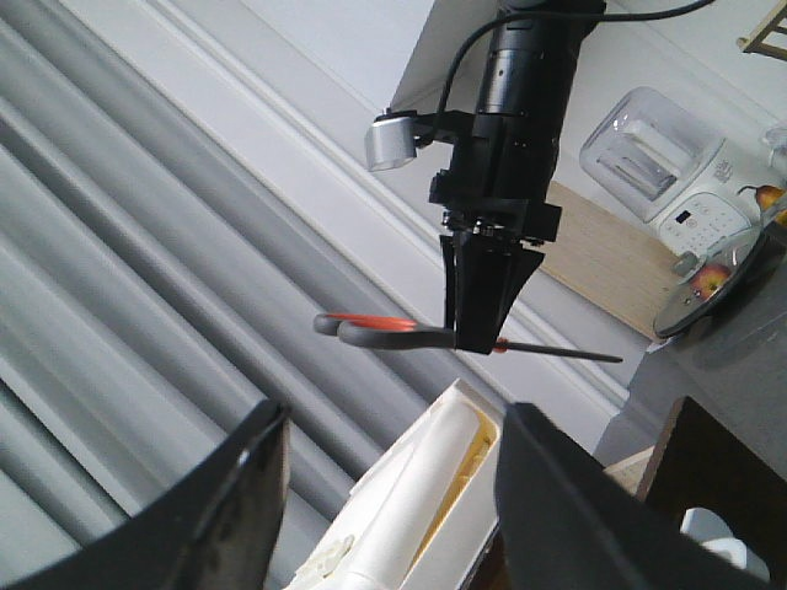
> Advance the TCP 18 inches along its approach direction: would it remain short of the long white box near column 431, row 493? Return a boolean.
False
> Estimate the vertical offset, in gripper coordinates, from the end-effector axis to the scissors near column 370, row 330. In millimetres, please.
60 millimetres down
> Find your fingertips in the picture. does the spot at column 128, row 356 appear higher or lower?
Higher
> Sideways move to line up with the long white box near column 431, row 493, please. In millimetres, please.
26 millimetres right
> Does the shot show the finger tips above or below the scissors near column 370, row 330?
Below
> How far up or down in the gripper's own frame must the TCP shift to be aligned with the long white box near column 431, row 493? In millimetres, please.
190 millimetres down
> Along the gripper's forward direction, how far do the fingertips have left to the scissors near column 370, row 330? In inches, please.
6.8 inches
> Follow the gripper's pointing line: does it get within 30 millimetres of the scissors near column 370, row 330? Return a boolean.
False
